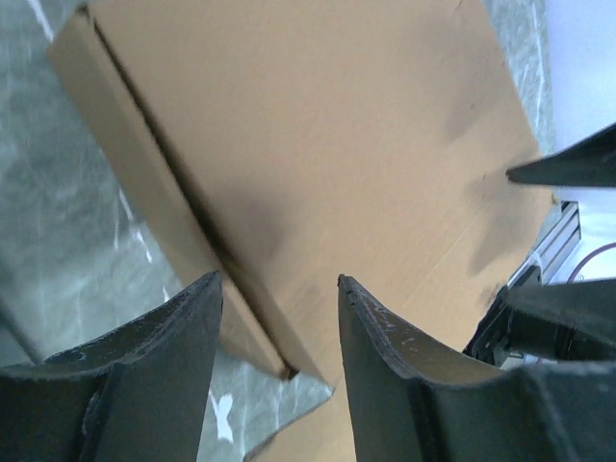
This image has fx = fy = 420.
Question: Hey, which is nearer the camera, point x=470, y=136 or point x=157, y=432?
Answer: point x=157, y=432

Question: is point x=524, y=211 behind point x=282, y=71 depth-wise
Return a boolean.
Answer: True

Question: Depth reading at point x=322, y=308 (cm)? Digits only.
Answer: 19.0

